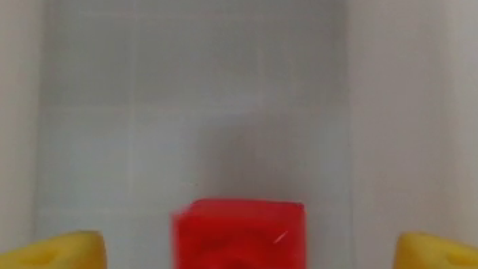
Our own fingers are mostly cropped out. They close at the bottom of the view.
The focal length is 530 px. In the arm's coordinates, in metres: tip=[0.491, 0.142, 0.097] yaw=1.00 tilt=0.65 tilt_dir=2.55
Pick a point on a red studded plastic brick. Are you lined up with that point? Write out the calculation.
Red studded plastic brick: pixel (239, 249)
Spot straight below the gripper: (249, 233)
Error right in the image ≈ -0.002 m
Error up in the image ≈ -0.004 m
Image right, in the arm's axes = (cos(yaw), sin(yaw)) = (cos(1.00), sin(1.00)) = (0.540, 0.841)
Image up, in the arm's axes = (-sin(yaw), cos(yaw)) = (-0.841, 0.540)
Move = error right * image right + error up * image up = -0.002 * (0.540, 0.841) + (-0.004) * (-0.841, 0.540) = (0.002, -0.004) m
Goal = tip + move = (0.491, 0.142) + (0.002, -0.004) = (0.493, 0.138) m
Distance to move = sqrt(0.002^2 + (-0.004)^2) = 0.004 m
Lined up (within 0.02 m)? 0.004 < 0.02, so yes
